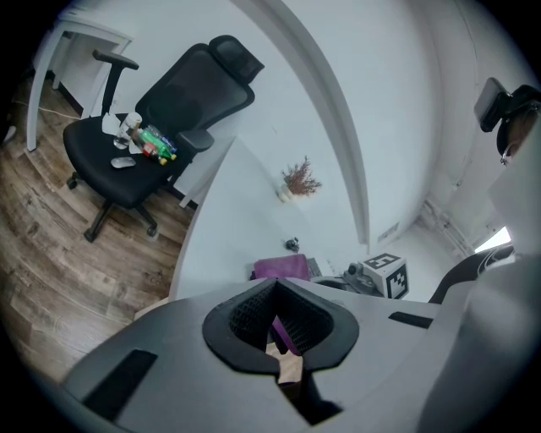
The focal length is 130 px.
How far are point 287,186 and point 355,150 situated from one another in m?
0.732

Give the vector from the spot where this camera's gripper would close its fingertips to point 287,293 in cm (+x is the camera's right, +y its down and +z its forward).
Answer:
(0.3, 0.5, -2.2)

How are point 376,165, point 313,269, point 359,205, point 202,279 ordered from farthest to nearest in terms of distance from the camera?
point 359,205 → point 376,165 → point 313,269 → point 202,279

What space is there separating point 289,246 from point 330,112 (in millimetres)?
1016

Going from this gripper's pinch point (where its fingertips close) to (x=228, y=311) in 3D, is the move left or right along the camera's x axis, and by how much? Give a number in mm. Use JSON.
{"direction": "left", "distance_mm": 32}

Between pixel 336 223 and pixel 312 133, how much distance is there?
4.014 ft

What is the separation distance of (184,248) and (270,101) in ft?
3.113

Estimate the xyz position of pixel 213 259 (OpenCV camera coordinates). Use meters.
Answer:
(-0.077, 0.054, 0.149)

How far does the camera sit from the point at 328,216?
1.496 meters

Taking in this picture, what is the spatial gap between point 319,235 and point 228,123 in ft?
5.382

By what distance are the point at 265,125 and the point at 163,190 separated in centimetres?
96.7

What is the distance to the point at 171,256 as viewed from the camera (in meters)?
0.688

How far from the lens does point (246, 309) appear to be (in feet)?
0.221

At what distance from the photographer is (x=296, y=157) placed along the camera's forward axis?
954 millimetres

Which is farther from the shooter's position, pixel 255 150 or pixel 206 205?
pixel 255 150

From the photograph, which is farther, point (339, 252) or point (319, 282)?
point (339, 252)

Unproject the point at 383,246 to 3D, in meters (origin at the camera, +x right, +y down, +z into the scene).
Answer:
(2.708, 0.745, 2.556)

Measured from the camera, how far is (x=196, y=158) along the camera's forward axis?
80.0cm

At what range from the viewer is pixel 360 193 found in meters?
1.333

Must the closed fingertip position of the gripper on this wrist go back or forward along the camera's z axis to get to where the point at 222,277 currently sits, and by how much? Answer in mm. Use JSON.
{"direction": "forward", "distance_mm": 34}

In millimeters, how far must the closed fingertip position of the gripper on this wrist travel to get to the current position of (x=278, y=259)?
78

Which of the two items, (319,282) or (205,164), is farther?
(205,164)

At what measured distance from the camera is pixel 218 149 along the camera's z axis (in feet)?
2.622

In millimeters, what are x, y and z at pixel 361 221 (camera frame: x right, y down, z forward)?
(1373, 86, 1782)

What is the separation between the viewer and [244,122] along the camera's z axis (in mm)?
722

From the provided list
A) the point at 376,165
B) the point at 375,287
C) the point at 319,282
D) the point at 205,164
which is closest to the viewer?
the point at 375,287

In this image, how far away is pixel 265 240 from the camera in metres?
0.303
